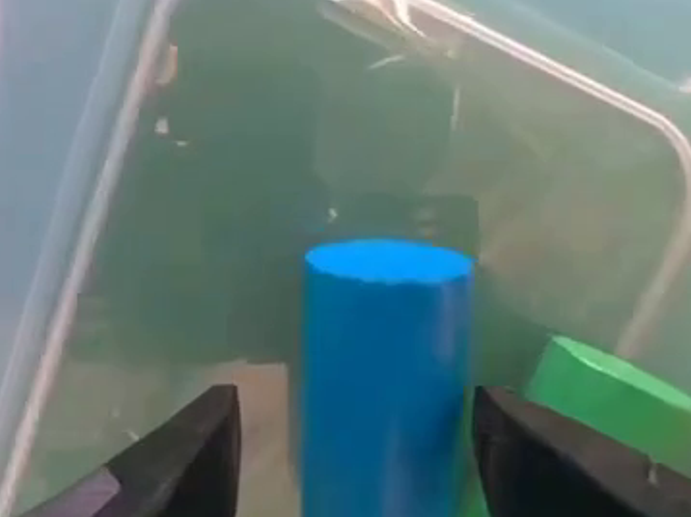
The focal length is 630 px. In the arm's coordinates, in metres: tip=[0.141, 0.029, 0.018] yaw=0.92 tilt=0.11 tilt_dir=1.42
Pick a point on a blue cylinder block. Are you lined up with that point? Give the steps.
Blue cylinder block: at (385, 408)
Going straight down, the gripper lands at: (366, 410)
Offset right in the picture ≈ 0.003 m
Offset up in the picture ≈ 0.000 m
Picture right, in the arm's axes = (cos(yaw), sin(yaw)) = (cos(0.92), sin(0.92)) = (0.606, 0.796)
Picture up, in the arm's axes = (-sin(yaw), cos(yaw)) = (-0.796, 0.606)
Move = offset right × picture right + offset up × picture up = 0.003 × (0.606, 0.796) + 0.000 × (-0.796, 0.606) = (0.002, 0.002) m
Target = tip + move = (0.141, 0.029) + (0.002, 0.002) = (0.143, 0.031) m
Length of the move = √(0.002² + 0.002²) = 0.003 m
Lined up (within 0.02 m)? 0.003 < 0.02, so yes
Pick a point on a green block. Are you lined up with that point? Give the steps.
Green block: at (607, 402)
Going straight down, the gripper lands at: (366, 410)
Offset right in the picture ≈ 0.045 m
Offset up in the picture ≈ -0.002 m
Picture right, in the arm's axes = (cos(yaw), sin(yaw)) = (cos(0.92), sin(0.92)) = (0.606, 0.796)
Picture up, in the arm's axes = (-sin(yaw), cos(yaw)) = (-0.796, 0.606)
Move = offset right × picture right + offset up × picture up = 0.045 × (0.606, 0.796) + (-0.002) × (-0.796, 0.606) = (0.029, 0.035) m
Target = tip + move = (0.141, 0.029) + (0.029, 0.035) = (0.170, 0.064) m
Length of the move = √(0.029² + 0.035²) = 0.045 m
Lined up (within 0.02 m)? 0.045 ≥ 0.02, so no
